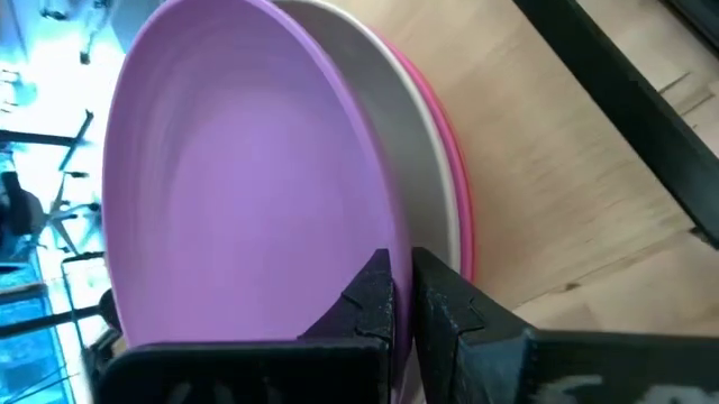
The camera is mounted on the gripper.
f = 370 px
Estimate how far from the lens pixel (357, 225) is.
A: 21.1 centimeters B: 12.1 centimeters
Answer:
B
Estimate how far from the lens pixel (193, 186) is.
A: 28.9 centimeters B: 47.4 centimeters C: 17.6 centimeters
Answer:
C
Estimate how far from the lens pixel (201, 232) is.
A: 17.5 centimeters B: 7.6 centimeters C: 5.0 centimeters D: 11.5 centimeters
Answer:
A
Estimate how far from the lens pixel (297, 266) is.
A: 9.5 centimeters B: 14.4 centimeters
Answer:
B
